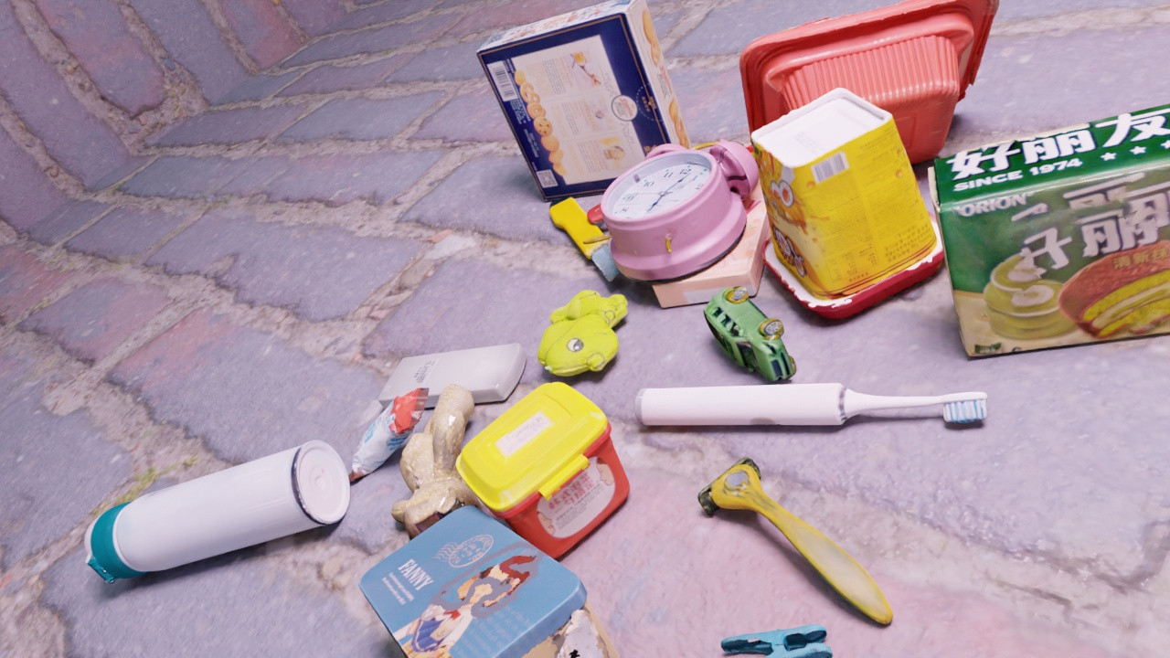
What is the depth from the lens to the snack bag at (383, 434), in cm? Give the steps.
Opposite edges: (428, 390), (349, 476)
True size across the line of sight ≈ 9.4 cm
Size in pixels = √((428 − 349)² + (476 − 390)²) = 117 px
Focal length ≈ 840 px
Depth = focal length × true size / size in pixels = 840 × 9.4 / 117 = 67.5 cm
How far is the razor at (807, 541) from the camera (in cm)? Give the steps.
Opposite edges: (724, 471), (884, 625)
True size across the line of sight ≈ 12.2 cm
Size in pixels = √((884 − 724)² + (625 − 471)²) = 222 px
Depth = focal length × true size / size in pixels = 840 × 12.2 / 222 = 46.2 cm
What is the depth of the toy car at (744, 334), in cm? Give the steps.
Opposite edges: (711, 299), (793, 375)
True size across the line of sight ≈ 7.9 cm
Size in pixels = √((793 − 711)² + (375 − 299)²) = 112 px
Depth = focal length × true size / size in pixels = 840 × 7.9 / 112 = 59.2 cm
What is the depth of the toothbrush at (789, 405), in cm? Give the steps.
Opposite edges: (636, 403), (986, 403)
True size across the line of sight ≈ 22.3 cm
Size in pixels = 986 − 636 = 350 px
Depth = focal length × true size / size in pixels = 840 × 22.3 / 350 = 53.5 cm
